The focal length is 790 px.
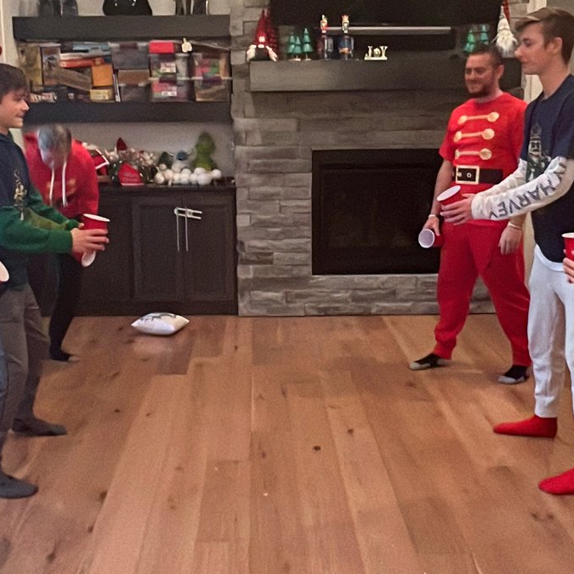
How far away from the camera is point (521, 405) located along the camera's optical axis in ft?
11.2

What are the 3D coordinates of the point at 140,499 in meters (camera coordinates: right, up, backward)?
(-0.48, -0.69, -2.61)

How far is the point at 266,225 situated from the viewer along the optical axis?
4.80 m

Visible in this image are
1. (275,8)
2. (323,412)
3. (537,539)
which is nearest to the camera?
(537,539)

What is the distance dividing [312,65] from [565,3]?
2.72 m

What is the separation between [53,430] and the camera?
3109 millimetres

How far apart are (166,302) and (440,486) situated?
2529 millimetres

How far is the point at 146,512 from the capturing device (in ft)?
8.31

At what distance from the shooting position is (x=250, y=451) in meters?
2.97

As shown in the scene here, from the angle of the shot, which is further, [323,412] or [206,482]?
[323,412]

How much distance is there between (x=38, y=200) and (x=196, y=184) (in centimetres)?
216

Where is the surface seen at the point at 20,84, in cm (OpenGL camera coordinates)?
(-83, 63, -241)

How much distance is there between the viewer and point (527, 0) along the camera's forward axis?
15.0 feet

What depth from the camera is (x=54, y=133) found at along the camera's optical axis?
3493 mm

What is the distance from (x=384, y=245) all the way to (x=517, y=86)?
1.22 meters

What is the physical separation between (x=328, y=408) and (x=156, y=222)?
1.87 m

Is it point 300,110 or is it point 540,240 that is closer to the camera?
point 540,240

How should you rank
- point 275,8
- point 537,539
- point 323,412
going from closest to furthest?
point 537,539, point 323,412, point 275,8

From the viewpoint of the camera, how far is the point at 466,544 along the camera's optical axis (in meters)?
2.36

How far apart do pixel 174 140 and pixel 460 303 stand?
7.53 feet

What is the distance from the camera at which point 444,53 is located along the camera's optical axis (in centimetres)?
459

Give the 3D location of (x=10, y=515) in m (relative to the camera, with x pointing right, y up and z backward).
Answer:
(-0.87, -0.72, -2.51)
